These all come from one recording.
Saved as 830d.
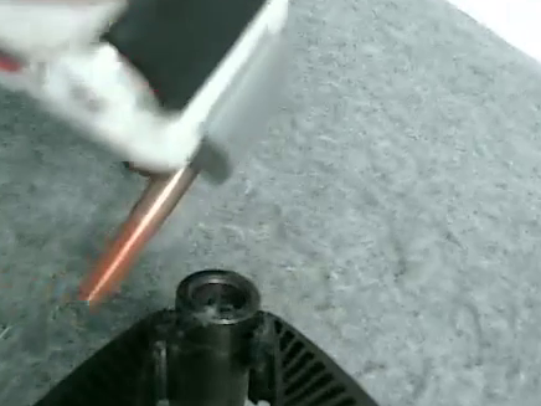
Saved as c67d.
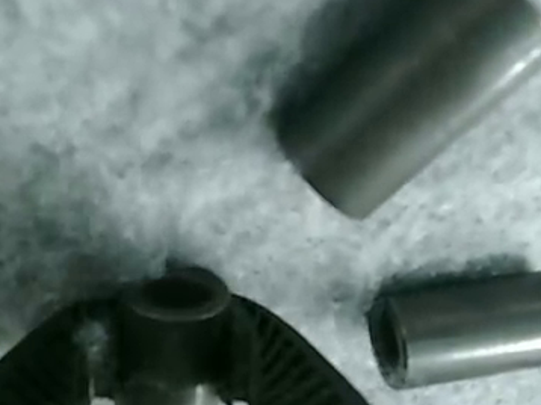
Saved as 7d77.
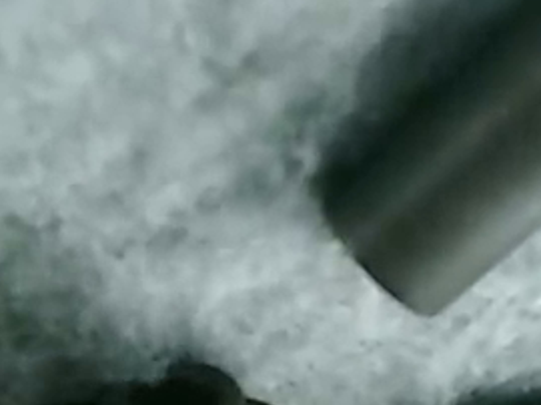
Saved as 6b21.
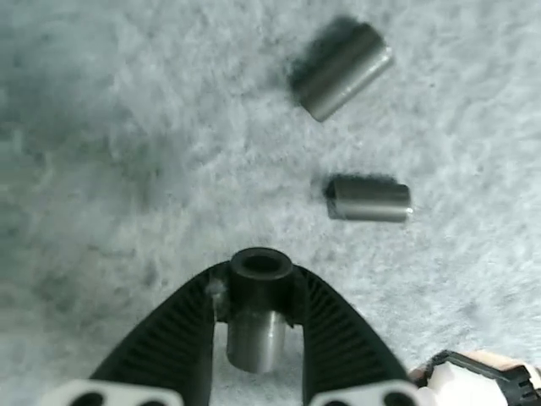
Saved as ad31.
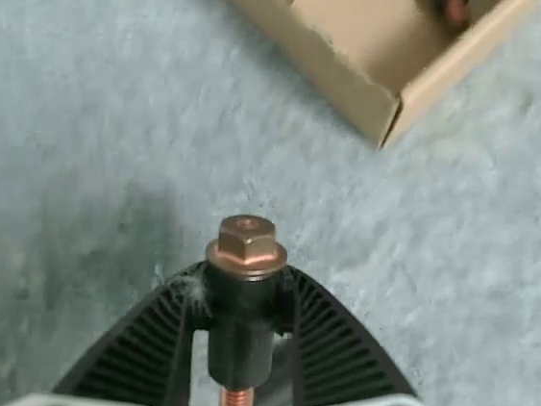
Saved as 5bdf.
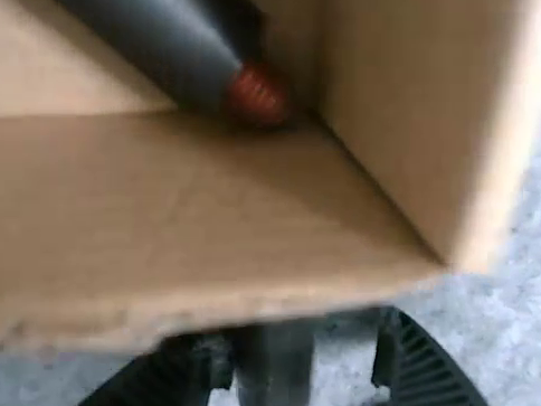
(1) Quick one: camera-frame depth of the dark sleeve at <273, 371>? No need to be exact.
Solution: 99 millimetres
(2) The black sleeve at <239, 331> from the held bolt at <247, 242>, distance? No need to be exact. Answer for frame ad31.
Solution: 23 millimetres
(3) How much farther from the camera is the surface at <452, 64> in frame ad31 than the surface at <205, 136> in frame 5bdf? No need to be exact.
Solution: 85 millimetres
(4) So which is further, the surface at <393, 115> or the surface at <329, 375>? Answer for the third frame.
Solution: The surface at <329, 375>
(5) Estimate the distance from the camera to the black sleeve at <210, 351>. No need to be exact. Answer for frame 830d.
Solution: 110 millimetres
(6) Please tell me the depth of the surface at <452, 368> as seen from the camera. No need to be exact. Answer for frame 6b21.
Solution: 240 millimetres
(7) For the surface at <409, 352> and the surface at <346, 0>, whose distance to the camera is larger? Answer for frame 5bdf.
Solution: The surface at <409, 352>
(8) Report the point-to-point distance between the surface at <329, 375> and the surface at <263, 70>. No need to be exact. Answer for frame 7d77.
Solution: 46 millimetres
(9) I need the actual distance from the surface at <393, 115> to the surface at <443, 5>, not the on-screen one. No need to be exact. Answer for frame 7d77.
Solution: 13 millimetres
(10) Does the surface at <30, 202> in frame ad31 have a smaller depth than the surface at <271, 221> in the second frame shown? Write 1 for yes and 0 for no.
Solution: 0
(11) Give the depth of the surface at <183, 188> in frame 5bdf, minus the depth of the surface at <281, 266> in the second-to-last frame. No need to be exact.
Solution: -43 millimetres
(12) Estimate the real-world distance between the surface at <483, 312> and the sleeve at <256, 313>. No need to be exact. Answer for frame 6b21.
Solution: 175 millimetres
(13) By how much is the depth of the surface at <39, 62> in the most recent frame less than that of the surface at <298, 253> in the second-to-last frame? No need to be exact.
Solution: 124 millimetres
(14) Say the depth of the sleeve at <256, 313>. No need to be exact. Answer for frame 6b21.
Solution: 106 millimetres
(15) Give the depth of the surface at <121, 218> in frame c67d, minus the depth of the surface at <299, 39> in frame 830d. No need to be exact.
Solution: -224 millimetres
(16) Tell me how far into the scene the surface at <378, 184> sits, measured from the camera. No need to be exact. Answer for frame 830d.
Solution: 272 millimetres
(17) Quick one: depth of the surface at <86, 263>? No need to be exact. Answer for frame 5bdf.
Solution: 52 millimetres
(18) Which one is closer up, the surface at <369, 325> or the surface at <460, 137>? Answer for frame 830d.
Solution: The surface at <369, 325>
